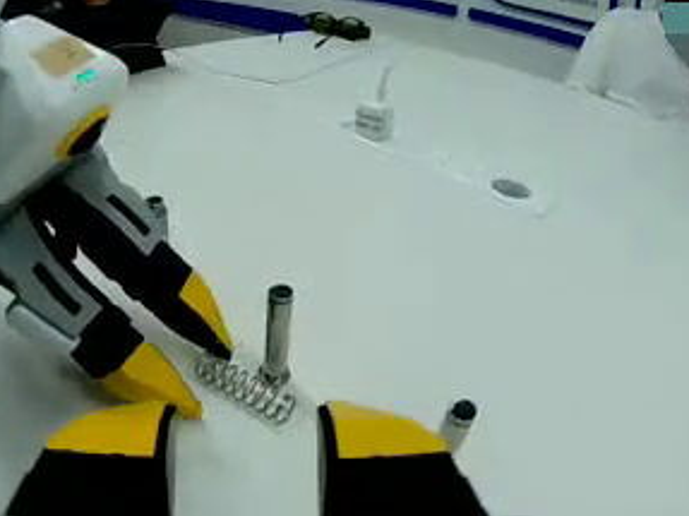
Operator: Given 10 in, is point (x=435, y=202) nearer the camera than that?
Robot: No
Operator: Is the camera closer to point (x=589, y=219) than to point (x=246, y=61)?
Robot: Yes
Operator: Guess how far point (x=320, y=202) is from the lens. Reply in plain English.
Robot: 16.5 in from the camera.
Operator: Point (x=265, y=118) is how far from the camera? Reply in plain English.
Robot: Close to 22.6 in.
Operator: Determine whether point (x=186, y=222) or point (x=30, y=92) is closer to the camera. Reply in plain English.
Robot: Point (x=30, y=92) is nearer the lens.
